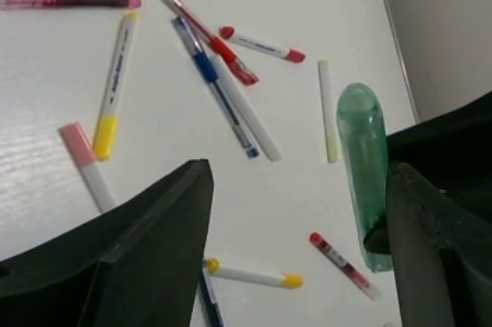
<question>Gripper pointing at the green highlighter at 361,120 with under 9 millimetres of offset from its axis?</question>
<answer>no</answer>
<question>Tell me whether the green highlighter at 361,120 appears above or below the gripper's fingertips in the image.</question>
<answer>above</answer>
